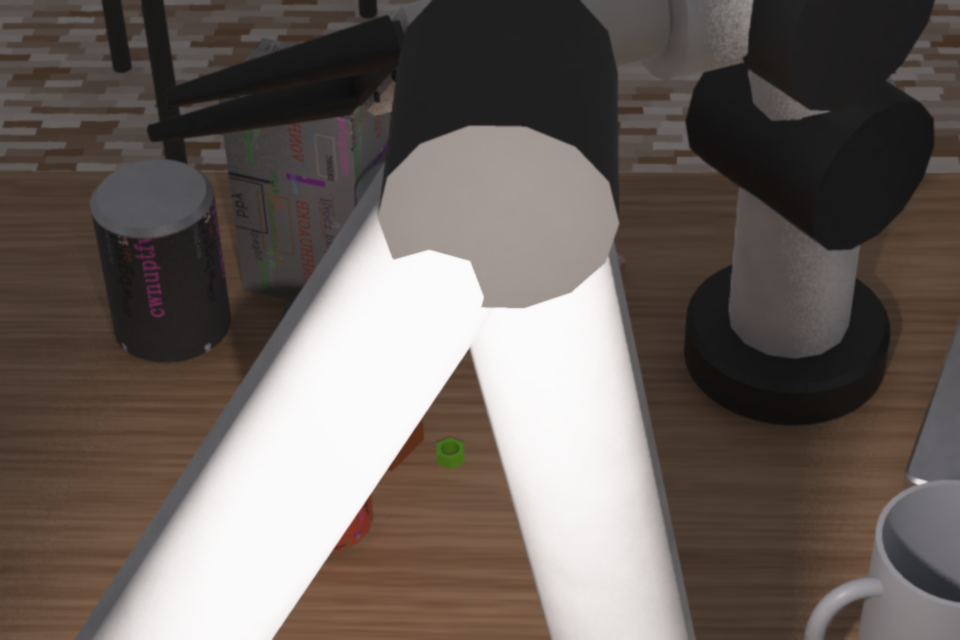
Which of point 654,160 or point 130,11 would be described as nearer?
point 654,160

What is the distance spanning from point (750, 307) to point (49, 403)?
0.430 metres

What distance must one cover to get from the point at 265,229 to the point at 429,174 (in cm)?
70.1

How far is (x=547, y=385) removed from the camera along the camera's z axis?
2.141 ft

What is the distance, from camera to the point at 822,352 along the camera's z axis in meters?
1.211

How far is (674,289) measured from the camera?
4.295ft

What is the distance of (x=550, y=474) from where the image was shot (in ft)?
2.236

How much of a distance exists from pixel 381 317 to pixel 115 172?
0.660m

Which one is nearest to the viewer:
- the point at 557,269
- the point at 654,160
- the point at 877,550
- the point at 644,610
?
the point at 557,269

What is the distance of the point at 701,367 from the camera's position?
1.223 metres

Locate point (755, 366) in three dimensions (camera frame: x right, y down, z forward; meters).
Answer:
(0.163, 0.028, 1.204)

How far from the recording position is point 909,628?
1005 mm

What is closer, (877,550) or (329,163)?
(877,550)

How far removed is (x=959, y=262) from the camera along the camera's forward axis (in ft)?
4.341

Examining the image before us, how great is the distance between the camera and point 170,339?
1.248 m

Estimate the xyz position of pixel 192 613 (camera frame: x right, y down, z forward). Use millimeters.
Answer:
(-89, 91, 630)

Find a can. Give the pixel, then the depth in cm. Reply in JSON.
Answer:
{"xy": [162, 260], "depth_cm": 120.5}

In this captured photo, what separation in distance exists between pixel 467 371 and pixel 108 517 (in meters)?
0.238
